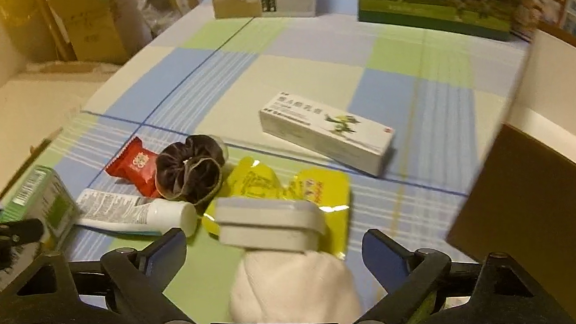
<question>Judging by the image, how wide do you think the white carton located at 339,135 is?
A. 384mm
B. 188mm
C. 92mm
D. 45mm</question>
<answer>D</answer>
